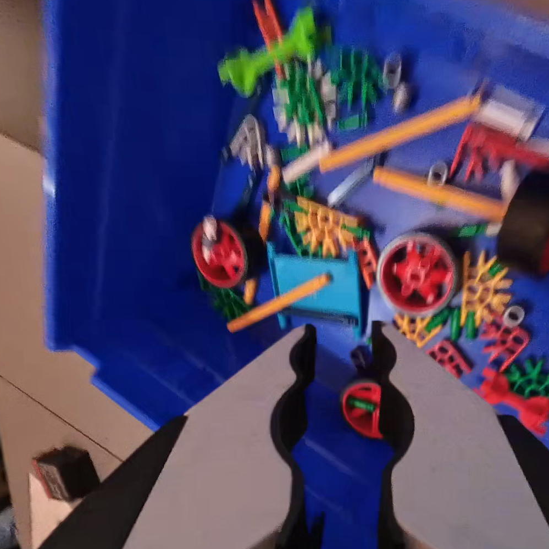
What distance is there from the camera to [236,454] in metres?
0.081

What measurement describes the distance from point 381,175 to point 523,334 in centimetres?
10.8

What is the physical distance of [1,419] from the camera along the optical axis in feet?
1.899

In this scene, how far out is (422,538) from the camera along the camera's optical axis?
5.8cm

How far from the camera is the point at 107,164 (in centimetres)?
24.4

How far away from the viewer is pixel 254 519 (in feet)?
0.217

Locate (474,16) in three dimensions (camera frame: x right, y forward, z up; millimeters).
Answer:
(51, 120, 61)

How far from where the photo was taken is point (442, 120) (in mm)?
210

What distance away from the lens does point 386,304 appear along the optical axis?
253mm

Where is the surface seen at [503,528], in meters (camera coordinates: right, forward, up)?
(0.036, 0.058, -0.040)

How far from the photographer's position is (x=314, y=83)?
0.804 feet

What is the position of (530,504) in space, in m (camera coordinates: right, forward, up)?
(0.043, 0.062, -0.038)

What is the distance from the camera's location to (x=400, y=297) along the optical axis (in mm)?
233
